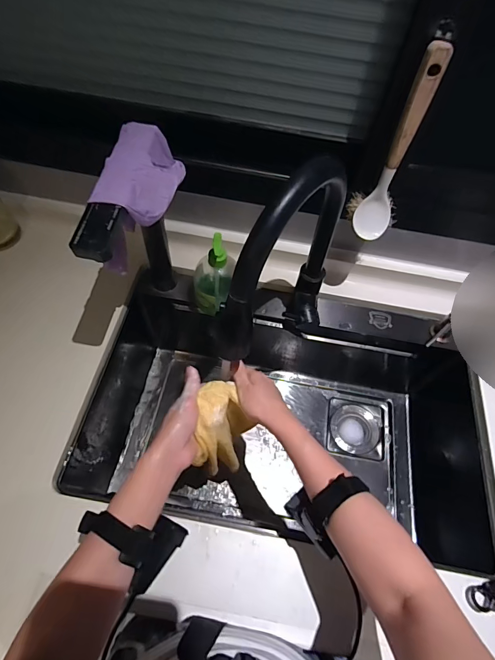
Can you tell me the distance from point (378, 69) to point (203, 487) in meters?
0.760

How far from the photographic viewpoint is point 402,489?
76.2cm

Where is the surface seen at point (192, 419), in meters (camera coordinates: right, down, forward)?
(-0.069, 0.113, 0.455)

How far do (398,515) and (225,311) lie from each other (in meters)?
0.609

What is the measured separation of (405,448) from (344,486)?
20.05 inches

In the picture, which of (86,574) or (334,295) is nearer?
(86,574)

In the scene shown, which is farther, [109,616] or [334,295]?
[334,295]

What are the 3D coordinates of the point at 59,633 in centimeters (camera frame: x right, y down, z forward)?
(-17.0, 27.3, 32.6)

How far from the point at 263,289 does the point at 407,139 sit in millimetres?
350

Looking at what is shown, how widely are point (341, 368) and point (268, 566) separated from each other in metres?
0.588

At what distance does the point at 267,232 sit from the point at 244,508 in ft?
1.918

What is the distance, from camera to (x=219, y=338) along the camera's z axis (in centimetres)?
44.4

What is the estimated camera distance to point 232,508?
728 mm

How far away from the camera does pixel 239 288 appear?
0.389 m

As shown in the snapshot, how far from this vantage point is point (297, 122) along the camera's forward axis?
58.1 cm

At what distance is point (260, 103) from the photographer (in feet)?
2.000

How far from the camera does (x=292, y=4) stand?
51.1cm

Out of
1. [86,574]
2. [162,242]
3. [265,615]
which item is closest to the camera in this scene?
[86,574]

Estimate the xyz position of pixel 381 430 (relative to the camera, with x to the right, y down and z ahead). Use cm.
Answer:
(31.0, 23.3, 83.7)

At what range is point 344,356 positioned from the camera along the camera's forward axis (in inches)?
38.61

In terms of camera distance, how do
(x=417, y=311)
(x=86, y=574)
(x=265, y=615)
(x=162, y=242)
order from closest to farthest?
(x=86, y=574)
(x=265, y=615)
(x=162, y=242)
(x=417, y=311)

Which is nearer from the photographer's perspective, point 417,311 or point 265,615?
point 265,615

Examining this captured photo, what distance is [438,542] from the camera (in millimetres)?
767
